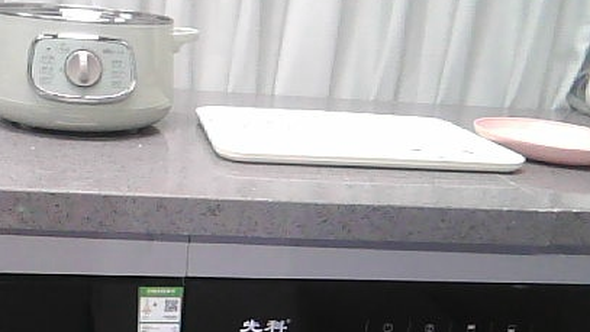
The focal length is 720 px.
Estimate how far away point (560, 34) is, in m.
1.307
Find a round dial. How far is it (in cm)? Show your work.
Pixel: (83, 64)
Edges: (64, 68), (102, 68)
Size in pixels = 102 - 64 = 38 px
Real size: about 4.1 cm
Distance from the camera = focal length * real size / size in pixels = 720 * 4.1 / 38 = 77.7 cm
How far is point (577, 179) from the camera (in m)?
0.835
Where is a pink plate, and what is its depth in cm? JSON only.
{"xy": [579, 150], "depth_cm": 87.3}
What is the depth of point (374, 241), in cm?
71.5
